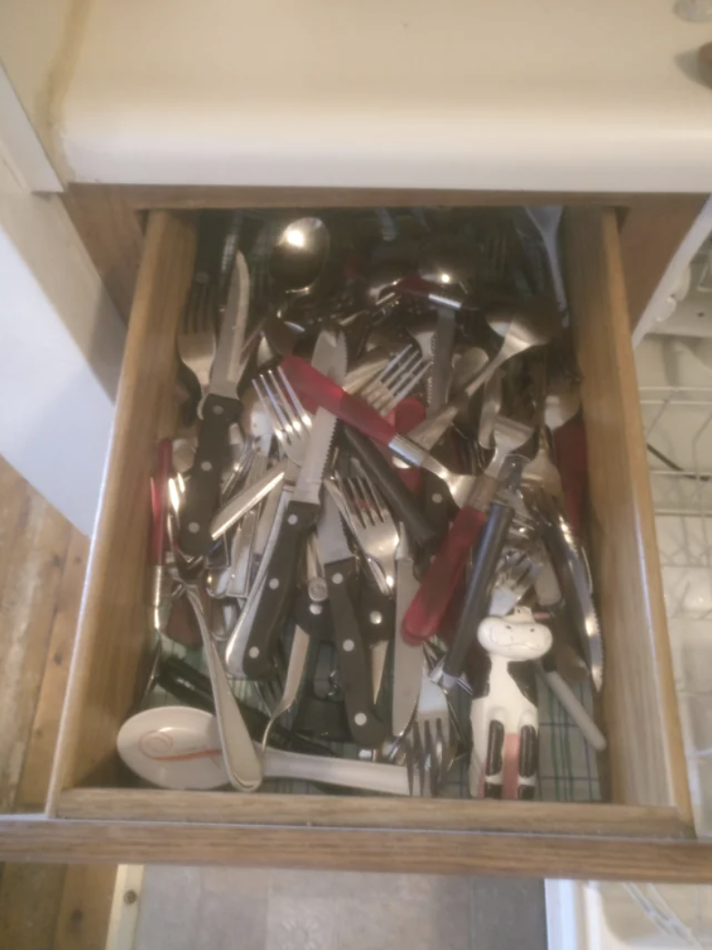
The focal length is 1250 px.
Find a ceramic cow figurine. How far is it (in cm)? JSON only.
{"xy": [506, 708], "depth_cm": 73.5}
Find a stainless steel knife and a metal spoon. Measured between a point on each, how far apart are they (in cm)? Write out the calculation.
Stainless steel knife: pixel (296, 520), depth ≈ 78.5 cm
Metal spoon: pixel (226, 711), depth ≈ 73.4 cm
Offset across the image ≈ 11.6 cm
Depth offset = 78.5 - 73.4 = 5.1 cm
Distance = √(offset across the image² + depth offset²) = √(11.6² + 5.1²) = 12.7 cm
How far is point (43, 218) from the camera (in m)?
0.756
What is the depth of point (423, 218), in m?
0.939
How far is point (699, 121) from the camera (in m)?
0.700
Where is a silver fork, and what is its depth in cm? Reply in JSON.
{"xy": [428, 740], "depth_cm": 75.1}
